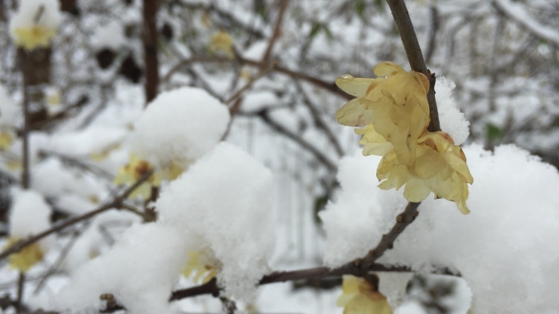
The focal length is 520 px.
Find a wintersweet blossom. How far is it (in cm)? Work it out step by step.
Pixel: (388, 106)
Edges: (346, 73), (421, 133)
Apparent size = √((421 - 346)² + (133 - 73)²) = 96 px
Physical size ≈ 2.2 cm
Depth = focal length × physical size / apparent size = 520 × 2.2 / 96 = 11.9 cm
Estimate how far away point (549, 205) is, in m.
0.157
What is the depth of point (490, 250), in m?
0.153
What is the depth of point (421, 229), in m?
0.157
